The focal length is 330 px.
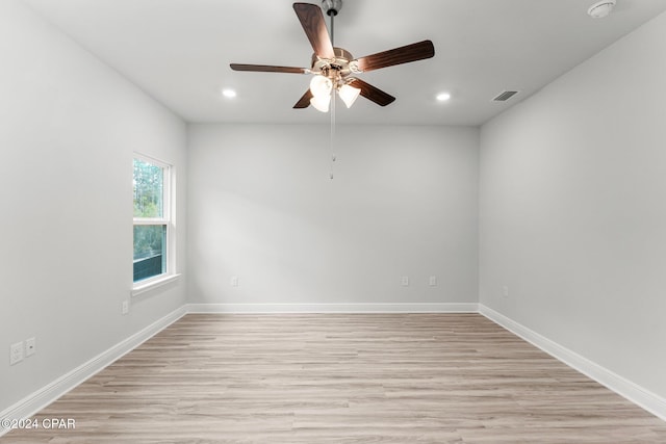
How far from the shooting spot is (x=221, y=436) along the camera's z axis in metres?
1.88

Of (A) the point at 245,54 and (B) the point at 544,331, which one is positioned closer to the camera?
(A) the point at 245,54

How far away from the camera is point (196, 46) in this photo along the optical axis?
2479 mm

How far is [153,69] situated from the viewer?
112 inches

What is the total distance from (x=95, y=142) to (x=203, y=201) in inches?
71.3

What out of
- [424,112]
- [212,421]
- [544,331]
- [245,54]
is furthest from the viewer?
[424,112]

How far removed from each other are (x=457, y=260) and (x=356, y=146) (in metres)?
2.09

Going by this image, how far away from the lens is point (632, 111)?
2309mm

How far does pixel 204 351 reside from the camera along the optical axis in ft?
10.2

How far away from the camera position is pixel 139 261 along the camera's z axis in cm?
346

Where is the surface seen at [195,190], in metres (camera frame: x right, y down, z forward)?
(-1.85, -0.42, 4.43)

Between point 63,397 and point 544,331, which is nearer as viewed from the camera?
point 63,397

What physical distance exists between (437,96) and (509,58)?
85cm

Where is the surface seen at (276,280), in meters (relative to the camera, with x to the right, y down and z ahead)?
(-0.77, 0.79, 4.45)

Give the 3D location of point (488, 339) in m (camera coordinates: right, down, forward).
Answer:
(1.64, 1.24, 3.47)

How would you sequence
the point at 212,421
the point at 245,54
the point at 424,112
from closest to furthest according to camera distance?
the point at 212,421
the point at 245,54
the point at 424,112

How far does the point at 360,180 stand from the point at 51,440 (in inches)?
148

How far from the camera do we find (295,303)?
176 inches

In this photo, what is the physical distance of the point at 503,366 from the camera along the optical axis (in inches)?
111

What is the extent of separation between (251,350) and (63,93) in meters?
2.55

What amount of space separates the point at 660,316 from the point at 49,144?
13.6ft

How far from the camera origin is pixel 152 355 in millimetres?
3029

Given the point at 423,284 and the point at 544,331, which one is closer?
the point at 544,331
